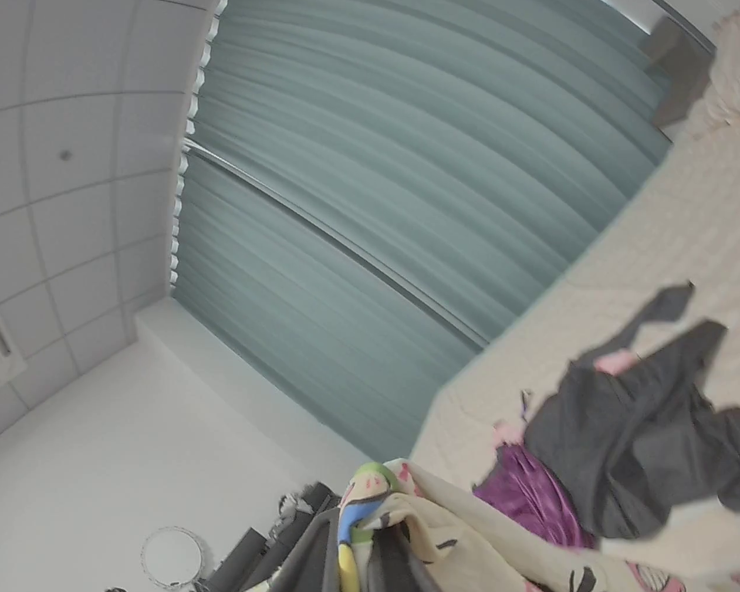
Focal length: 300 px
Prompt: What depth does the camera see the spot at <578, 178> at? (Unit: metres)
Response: 1.20 meters

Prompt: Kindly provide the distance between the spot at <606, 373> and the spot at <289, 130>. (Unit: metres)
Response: 1.87 meters

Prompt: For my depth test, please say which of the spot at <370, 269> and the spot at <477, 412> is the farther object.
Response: the spot at <370, 269>

